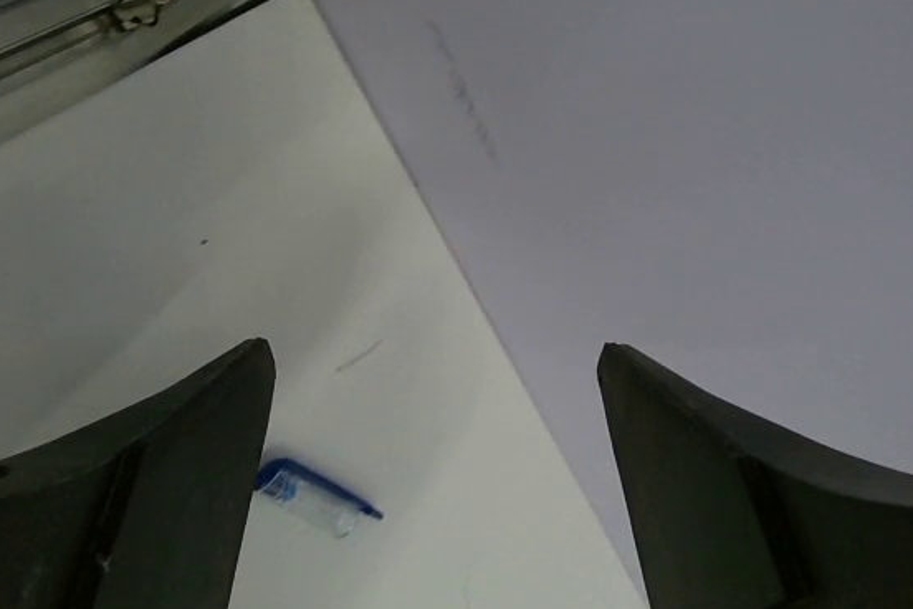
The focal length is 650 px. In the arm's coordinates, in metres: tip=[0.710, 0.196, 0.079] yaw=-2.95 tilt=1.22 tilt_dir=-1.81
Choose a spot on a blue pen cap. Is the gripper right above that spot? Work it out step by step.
Blue pen cap: at (315, 497)
Going straight down, the gripper lands at: (278, 363)
Error right in the image ~ 0.016 m
Error up in the image ~ -0.040 m
Image right, in the arm's axes = (cos(yaw), sin(yaw)) = (cos(-2.95), sin(-2.95)) = (-0.982, -0.190)
Image up, in the arm's axes = (-sin(yaw), cos(yaw)) = (0.190, -0.982)
Move = error right * image right + error up * image up = 0.016 * (-0.982, -0.190) + (-0.040) * (0.190, -0.982) = (-0.023, 0.036) m
New position = tip + move = (0.710, 0.196) + (-0.023, 0.036) = (0.687, 0.232) m
Length of the move = sqrt((-0.023)**2 + 0.036**2) = 0.043 m
Lined up (within 0.02 m)? 0.043 >= 0.02, so no
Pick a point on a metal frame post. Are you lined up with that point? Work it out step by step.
Metal frame post: at (116, 9)
Going straight down, the gripper lands at: (278, 363)
Error right in the image ~ -0.053 m
Error up in the image ~ 0.091 m
Image right, in the arm's axes = (cos(yaw), sin(yaw)) = (cos(-2.95), sin(-2.95)) = (-0.982, -0.190)
Image up, in the arm's axes = (-sin(yaw), cos(yaw)) = (0.190, -0.982)
Move = error right * image right + error up * image up = -0.053 * (-0.982, -0.190) + 0.091 * (0.190, -0.982) = (0.069, -0.079) m
New position = tip + move = (0.710, 0.196) + (0.069, -0.079) = (0.779, 0.117) m
Length of the move = sqrt(0.069**2 + (-0.079)**2) = 0.105 m
Lined up (within 0.02 m)? 0.105 >= 0.02, so no
